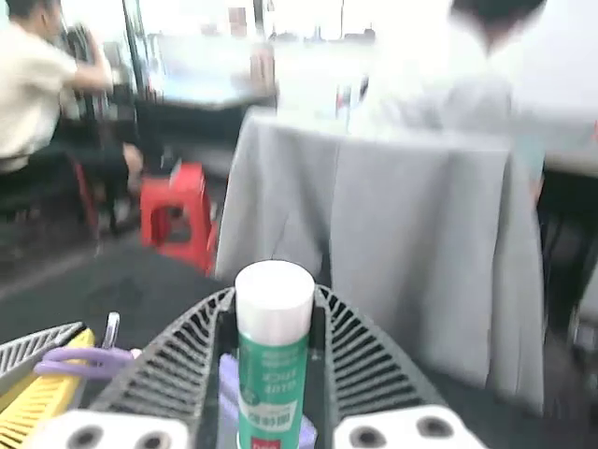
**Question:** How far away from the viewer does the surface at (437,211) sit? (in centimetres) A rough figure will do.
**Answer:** 55 centimetres

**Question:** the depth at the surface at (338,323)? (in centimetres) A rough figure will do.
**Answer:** 12 centimetres

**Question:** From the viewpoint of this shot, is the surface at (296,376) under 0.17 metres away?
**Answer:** yes

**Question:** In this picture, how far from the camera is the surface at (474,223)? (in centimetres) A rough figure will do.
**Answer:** 54 centimetres

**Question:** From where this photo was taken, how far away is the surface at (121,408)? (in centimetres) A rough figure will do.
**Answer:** 8 centimetres

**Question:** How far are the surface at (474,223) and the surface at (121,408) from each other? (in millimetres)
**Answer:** 532 millimetres

